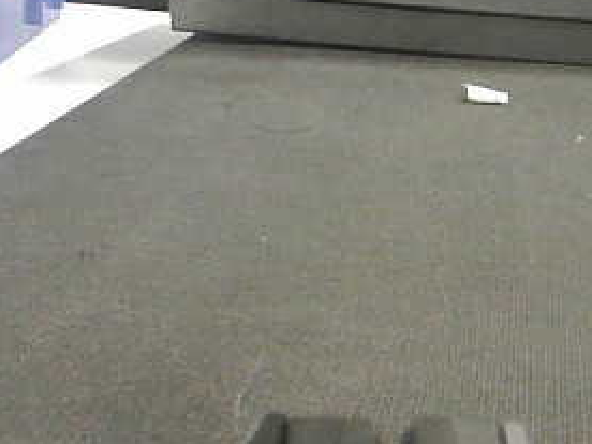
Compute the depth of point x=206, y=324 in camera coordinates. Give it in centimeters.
45.9 centimeters, roughly.

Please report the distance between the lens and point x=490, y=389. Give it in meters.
Looks like 0.412 meters.

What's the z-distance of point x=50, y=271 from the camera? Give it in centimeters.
Approximately 51.4 centimeters.

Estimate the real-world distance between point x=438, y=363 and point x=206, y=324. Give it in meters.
Looks like 0.102 meters.

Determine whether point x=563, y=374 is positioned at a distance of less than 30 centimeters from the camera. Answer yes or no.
no

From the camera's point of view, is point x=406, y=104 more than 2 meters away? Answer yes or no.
no

